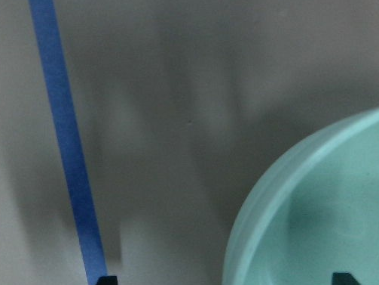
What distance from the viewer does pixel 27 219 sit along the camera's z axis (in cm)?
16.1

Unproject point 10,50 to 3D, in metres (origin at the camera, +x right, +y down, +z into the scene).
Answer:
(-0.077, -0.039, 0.153)

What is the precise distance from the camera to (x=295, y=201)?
0.169 metres

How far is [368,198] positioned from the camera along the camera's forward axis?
0.174 meters

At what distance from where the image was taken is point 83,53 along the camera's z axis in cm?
15.7

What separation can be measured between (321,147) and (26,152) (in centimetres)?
13.3

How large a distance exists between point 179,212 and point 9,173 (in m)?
0.079

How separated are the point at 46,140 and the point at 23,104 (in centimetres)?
1.8

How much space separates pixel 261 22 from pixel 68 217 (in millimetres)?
129

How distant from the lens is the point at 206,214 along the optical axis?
0.172 metres

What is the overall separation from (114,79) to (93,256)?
84 mm

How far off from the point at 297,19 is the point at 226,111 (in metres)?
0.056

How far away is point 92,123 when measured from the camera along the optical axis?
16.1 cm

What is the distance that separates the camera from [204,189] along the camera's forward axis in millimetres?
170

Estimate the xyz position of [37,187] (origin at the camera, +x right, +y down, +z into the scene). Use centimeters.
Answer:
(-6.9, 2.0, 16.0)

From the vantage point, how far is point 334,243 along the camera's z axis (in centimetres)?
17.6

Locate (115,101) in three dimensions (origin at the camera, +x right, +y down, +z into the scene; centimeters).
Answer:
(-3.4, -1.9, 16.1)

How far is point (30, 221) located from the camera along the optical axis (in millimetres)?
161
